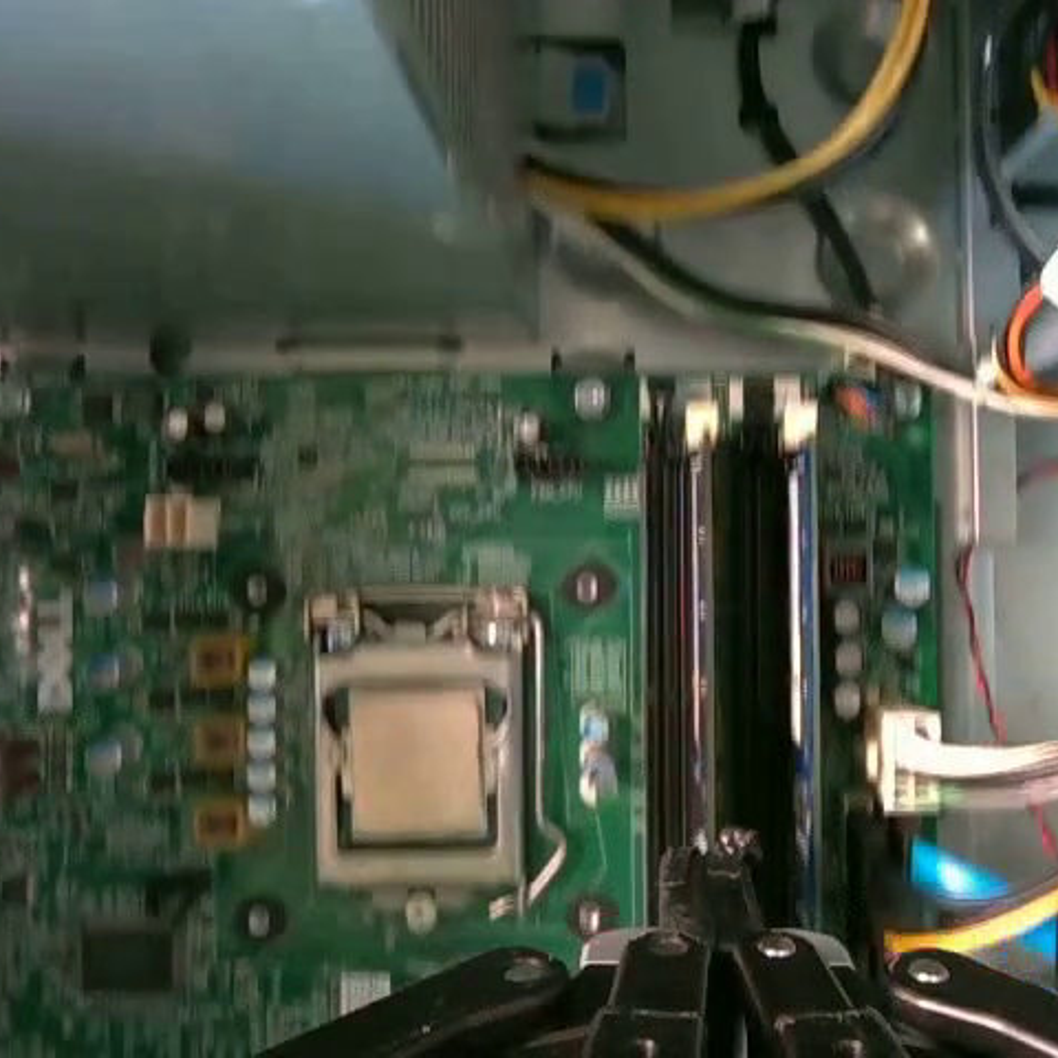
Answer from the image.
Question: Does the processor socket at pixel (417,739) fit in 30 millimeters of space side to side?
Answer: nope

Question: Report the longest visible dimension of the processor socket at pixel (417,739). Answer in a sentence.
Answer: The longest measurement of the processor socket at pixel (417,739) is around 66 millimeters.

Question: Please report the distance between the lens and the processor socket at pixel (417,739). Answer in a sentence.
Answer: The distance from the camera to the processor socket at pixel (417,739) comes out to 194 millimeters.

